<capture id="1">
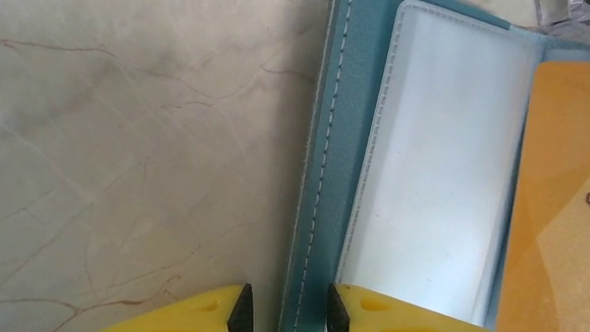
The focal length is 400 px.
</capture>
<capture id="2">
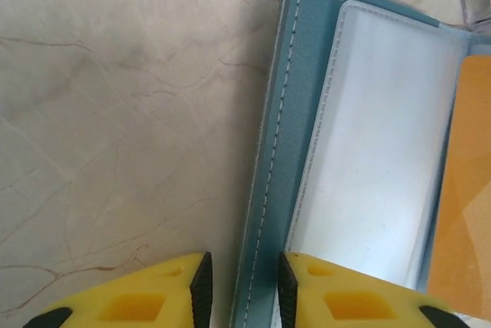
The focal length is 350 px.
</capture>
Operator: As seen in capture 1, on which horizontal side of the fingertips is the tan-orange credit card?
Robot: right
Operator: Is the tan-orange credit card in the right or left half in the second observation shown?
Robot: right
